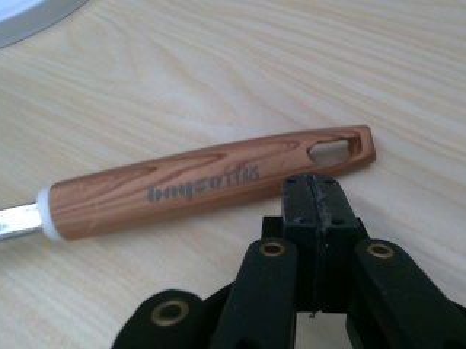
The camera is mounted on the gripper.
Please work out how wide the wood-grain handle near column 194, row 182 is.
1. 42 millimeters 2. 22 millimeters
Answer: 2.
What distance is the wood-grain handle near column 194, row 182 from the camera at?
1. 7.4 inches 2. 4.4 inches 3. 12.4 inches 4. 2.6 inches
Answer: 2.
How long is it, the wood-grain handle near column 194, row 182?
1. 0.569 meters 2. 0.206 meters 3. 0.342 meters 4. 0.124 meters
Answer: 4.
